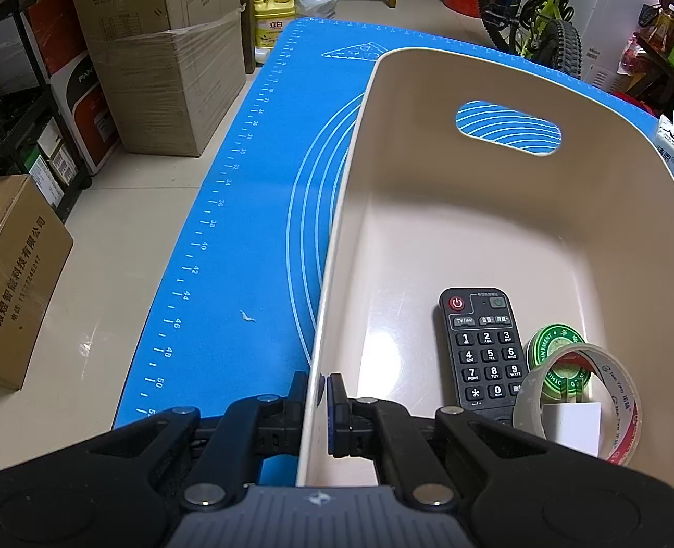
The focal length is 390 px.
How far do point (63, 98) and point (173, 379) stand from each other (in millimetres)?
855

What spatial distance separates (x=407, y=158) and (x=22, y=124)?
809mm

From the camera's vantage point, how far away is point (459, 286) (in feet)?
0.823

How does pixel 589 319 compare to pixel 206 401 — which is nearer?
pixel 206 401

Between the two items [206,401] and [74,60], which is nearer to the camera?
[206,401]

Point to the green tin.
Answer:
[556,344]

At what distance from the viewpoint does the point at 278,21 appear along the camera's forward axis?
112.2 cm

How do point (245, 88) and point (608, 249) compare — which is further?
point (245, 88)

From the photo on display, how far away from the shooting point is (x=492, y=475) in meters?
0.060

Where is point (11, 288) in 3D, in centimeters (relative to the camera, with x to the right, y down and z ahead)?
(-62.7, 2.2, 55.7)

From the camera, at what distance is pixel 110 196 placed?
0.853 metres

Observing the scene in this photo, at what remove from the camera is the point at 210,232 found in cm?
26.3

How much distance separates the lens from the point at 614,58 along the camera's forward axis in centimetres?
99.5

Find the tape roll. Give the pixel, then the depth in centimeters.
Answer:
(586, 407), 16.8 centimeters

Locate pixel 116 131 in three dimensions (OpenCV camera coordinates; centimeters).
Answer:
(-61.3, -40.8, 91.7)

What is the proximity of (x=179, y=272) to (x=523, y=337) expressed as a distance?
0.232m

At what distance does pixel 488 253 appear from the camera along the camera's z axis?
0.268 metres

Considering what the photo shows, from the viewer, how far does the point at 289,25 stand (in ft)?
1.467

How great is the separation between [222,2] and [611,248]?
98.0cm
